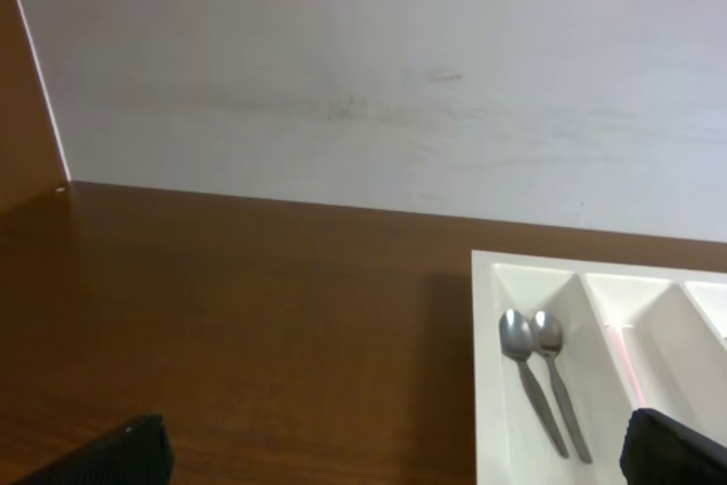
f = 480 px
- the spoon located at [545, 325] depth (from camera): 40 cm
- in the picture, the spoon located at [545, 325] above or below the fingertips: above
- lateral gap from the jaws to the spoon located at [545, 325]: 12 cm to the right
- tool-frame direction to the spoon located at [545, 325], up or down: down
